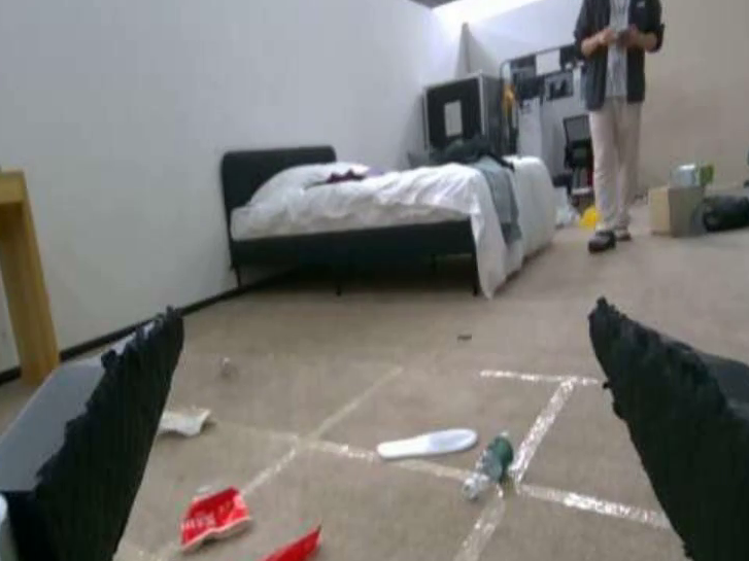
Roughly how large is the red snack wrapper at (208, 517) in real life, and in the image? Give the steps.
Real size ≈ 14.9 cm
Edge pixels: (181, 528), (245, 504)
Apparent size = √((245 - 181)² + (528 - 504)²) = 68 px
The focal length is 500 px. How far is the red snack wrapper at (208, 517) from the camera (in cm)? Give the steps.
Depth = focal length × real size / apparent size = 500 × 14.9 / 68 = 109.6 cm
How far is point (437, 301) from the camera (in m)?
2.838
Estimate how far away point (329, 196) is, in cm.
331.7
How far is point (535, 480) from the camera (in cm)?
116.7
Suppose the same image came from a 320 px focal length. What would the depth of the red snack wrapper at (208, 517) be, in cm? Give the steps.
Depth = focal length × real size / apparent size = 320 × 14.9 / 68 = 70.1 cm
